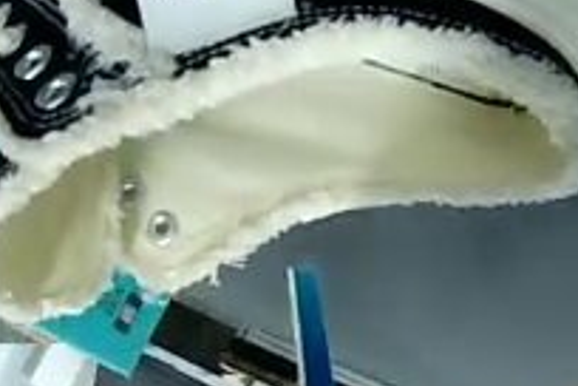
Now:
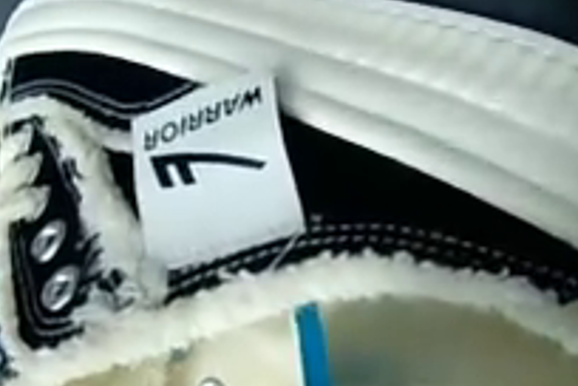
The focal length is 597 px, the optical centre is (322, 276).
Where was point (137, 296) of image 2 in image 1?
[147, 74]
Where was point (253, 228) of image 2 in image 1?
[251, 15]
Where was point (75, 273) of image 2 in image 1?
[70, 77]
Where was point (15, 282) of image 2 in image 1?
[0, 101]
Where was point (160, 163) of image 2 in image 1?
out of view
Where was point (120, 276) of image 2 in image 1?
[124, 65]
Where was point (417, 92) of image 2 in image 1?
out of view
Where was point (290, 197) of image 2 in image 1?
out of view
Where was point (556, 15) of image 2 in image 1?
out of view
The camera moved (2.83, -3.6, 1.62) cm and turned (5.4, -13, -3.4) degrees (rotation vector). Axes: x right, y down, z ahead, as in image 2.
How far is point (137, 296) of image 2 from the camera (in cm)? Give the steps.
Match in image 1: (147, 74)
Lens distortion: too large to triangulate
Depth by eye ≈ 11.0 cm
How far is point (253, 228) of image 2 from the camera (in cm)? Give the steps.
Match in image 1: (251, 15)
Lens distortion: too large to triangulate
Depth by eye ≈ 10.8 cm
